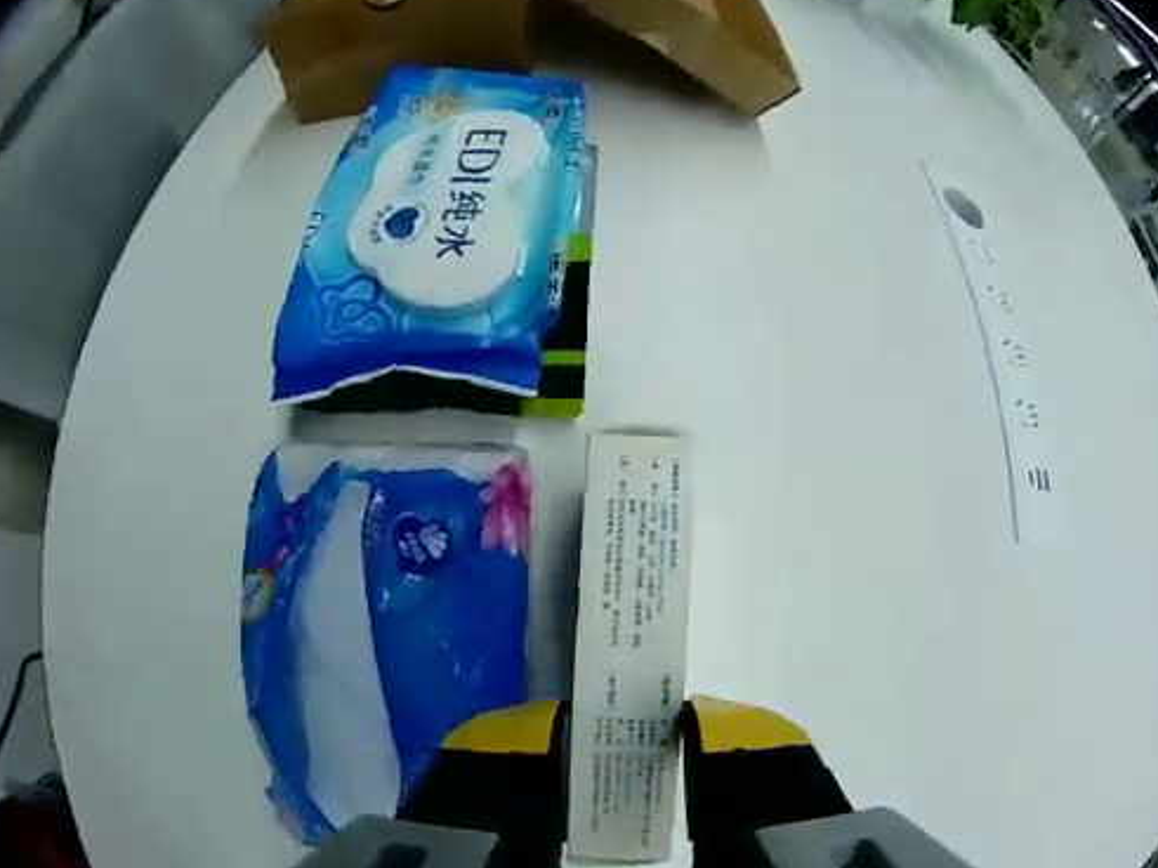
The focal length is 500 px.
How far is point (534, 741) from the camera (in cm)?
8.8
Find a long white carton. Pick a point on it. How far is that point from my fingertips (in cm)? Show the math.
Where the fingertips would meet: pixel (665, 687), depth ≈ 12.8 cm
Long white carton: pixel (630, 612), depth ≈ 11.9 cm
Ahead = object depth - fingertip depth = 11.9 - 12.8 = -0.9 cm
Right of the fingertips ≈ -1.0 cm
Down from the fingertips ≈ -2.4 cm
Straight-line distance = sqrt(ahead^2 + right^2 + down^2) = sqrt((-0.9)^2 + (-1.0)^2 + (-2.4)^2) = 2.8 cm
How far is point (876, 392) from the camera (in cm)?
21.8
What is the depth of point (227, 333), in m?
0.174
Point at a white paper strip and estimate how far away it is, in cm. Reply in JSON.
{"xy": [996, 329], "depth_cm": 24.9}
